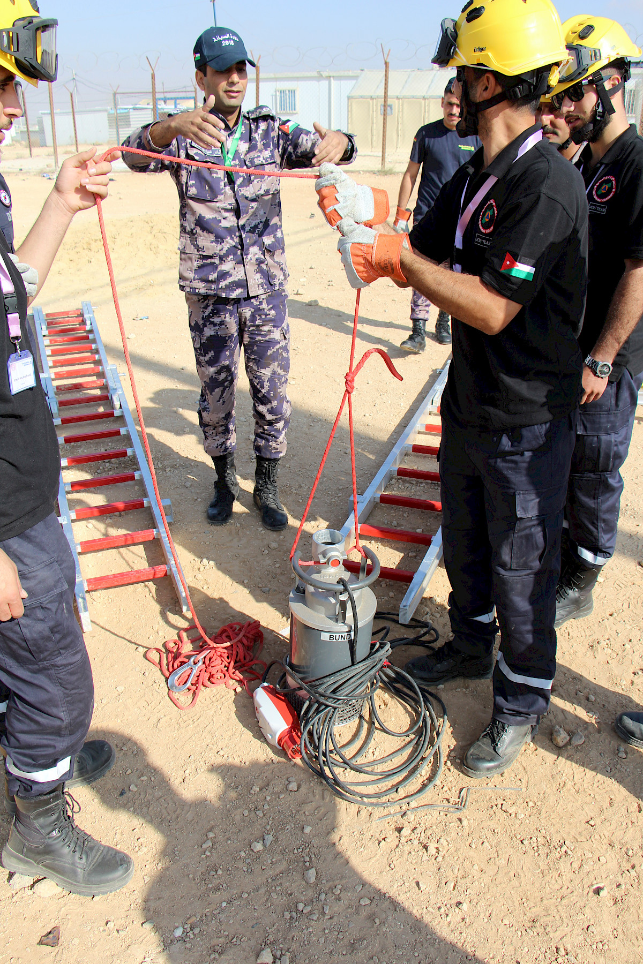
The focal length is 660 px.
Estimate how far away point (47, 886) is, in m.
2.28
